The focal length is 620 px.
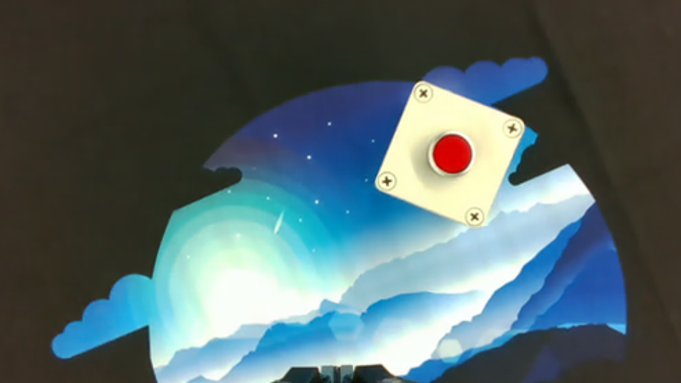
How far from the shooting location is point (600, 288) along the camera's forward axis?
1.538 ft

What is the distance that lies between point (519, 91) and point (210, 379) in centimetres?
32.3

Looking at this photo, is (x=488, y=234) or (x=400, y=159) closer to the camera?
(x=400, y=159)

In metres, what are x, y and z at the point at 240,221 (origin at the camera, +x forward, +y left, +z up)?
(0.480, 0.077, -0.023)

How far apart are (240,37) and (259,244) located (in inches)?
6.22

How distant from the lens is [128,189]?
483mm

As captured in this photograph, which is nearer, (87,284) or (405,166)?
(405,166)

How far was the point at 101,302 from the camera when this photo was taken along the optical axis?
0.485 metres

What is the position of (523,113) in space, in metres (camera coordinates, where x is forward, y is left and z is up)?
(0.469, -0.137, 0.058)

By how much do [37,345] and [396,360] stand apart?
0.922 feet

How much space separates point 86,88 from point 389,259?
10.53 inches

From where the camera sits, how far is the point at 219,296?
481 mm

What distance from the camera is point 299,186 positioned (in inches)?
18.81

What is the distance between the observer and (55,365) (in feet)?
1.596

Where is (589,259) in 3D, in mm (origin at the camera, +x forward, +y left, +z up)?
(469, -188, -52)

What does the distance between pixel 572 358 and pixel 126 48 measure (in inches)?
16.32

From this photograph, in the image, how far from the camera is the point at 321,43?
476mm

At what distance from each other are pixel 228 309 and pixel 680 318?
34.3cm

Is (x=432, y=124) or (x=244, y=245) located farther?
(x=244, y=245)

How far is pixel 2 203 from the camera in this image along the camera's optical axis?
0.487 m

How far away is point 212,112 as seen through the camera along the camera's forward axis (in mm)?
480
